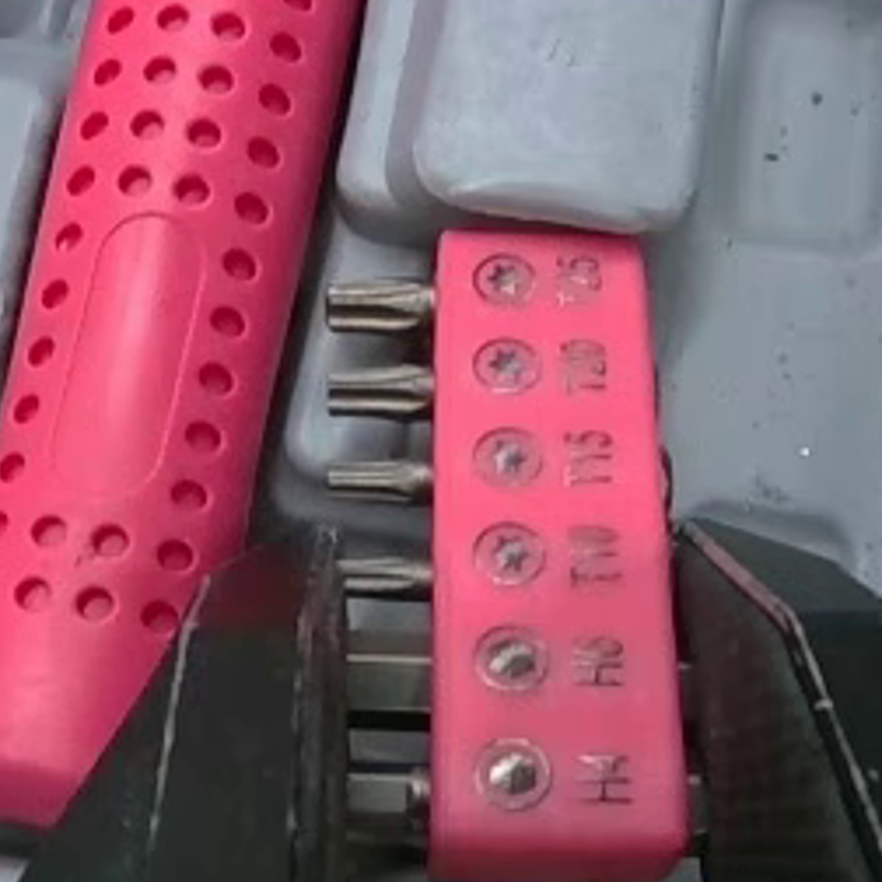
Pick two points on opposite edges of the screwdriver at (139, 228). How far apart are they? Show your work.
Real span ≈ 2.1 cm
Opposite edges: (46, 203), (299, 272)
Apparent span = √((299 - 46)² + (272 - 203)²) = 262 px
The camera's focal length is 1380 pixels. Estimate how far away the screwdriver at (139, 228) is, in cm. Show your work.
Depth = focal length · real span / apparent span = 1380 · 2.1 / 262 = 11.1 cm
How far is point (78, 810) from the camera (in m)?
0.07
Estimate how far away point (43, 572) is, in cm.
9.9
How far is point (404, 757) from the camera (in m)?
0.10
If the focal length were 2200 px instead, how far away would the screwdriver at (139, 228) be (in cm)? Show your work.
Depth = focal length · real span / apparent span = 2200 · 2.1 / 262 = 17.6 cm
